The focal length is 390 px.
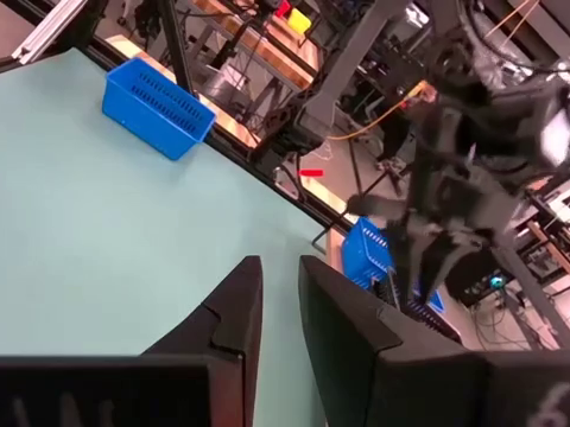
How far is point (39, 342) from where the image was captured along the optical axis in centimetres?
27.5

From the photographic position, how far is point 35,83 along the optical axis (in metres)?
0.465

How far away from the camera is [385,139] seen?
410.6 centimetres

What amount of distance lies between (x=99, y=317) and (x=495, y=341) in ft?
11.953

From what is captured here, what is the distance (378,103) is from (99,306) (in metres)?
3.941

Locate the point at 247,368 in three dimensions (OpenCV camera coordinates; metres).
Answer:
(-0.006, 0.026, 0.064)

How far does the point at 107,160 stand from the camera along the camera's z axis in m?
0.461

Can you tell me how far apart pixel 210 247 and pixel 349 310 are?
1.379 ft

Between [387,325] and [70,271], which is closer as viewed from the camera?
[387,325]

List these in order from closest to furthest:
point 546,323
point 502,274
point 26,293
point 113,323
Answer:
1. point 26,293
2. point 113,323
3. point 546,323
4. point 502,274

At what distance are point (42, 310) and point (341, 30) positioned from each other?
0.561 metres

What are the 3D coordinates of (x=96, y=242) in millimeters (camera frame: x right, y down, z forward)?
(-187, 29, 369)

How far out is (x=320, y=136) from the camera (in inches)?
24.77

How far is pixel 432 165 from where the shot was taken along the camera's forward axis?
15.61 inches

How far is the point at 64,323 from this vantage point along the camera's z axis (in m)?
0.296

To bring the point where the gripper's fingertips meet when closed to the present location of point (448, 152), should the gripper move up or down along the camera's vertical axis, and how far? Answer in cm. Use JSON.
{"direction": "up", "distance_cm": 7.9}

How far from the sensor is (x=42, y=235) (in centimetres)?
33.4

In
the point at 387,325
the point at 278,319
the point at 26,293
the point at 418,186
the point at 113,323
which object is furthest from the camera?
the point at 278,319

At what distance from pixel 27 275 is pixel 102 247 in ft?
0.258

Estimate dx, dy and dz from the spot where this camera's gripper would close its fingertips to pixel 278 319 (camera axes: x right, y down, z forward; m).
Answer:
(-0.010, 0.111, 0.362)

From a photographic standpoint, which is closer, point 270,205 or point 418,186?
point 418,186

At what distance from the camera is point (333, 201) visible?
2.648 feet

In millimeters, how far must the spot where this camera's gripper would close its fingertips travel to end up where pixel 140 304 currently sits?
291

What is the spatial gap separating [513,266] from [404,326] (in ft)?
12.501

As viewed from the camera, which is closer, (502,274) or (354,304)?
(354,304)

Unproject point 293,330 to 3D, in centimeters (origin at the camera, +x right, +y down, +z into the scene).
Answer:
(1.0, 14.4, 47.9)

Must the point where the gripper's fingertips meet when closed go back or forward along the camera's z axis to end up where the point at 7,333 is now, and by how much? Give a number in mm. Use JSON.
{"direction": "forward", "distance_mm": 154}
